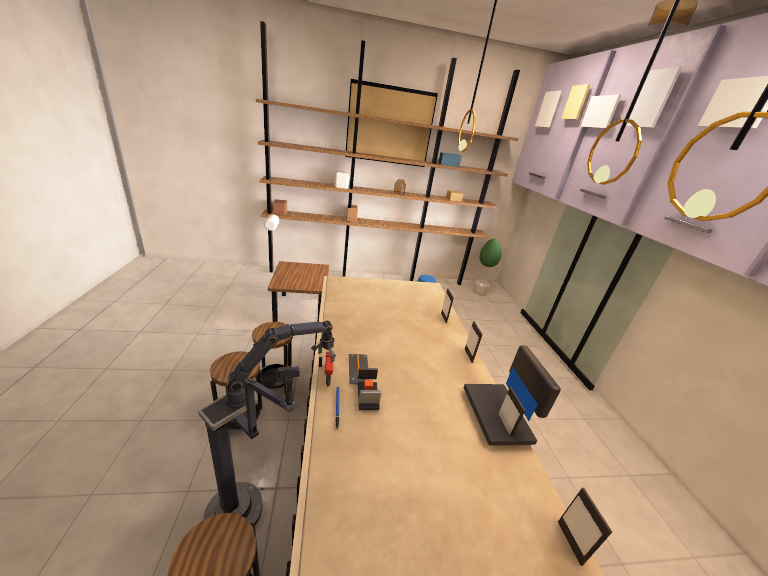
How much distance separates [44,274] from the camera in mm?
3525

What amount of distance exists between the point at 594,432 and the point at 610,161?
277.9 cm

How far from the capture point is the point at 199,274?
194.33 inches

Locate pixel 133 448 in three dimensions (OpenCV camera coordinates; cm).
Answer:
(-192.8, 123.5, 246.3)

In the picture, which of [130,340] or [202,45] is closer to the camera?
[130,340]

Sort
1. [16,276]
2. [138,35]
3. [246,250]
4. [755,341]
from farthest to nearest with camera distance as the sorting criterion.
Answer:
[246,250]
[138,35]
[16,276]
[755,341]

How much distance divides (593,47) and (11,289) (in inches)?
279.28

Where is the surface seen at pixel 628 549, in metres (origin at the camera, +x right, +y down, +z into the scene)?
(1.755, 1.877, 2.297)

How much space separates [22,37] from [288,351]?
4.012 meters

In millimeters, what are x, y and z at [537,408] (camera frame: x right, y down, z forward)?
(814, 639, 1697)

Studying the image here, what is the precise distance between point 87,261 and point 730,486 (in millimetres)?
6979

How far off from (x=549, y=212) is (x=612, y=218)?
1599 millimetres

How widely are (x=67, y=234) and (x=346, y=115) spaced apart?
145.16 inches

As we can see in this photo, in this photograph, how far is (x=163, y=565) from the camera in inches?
74.21

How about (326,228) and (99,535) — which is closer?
(99,535)

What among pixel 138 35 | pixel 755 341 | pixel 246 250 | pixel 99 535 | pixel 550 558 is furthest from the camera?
pixel 246 250

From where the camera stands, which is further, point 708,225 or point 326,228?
point 326,228

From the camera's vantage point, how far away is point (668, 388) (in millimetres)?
2977

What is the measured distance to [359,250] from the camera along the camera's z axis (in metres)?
5.567

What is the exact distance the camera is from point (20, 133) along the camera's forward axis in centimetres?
316.2

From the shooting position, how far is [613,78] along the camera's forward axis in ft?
11.020

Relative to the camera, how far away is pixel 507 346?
4329 mm

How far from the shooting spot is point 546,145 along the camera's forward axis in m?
4.383
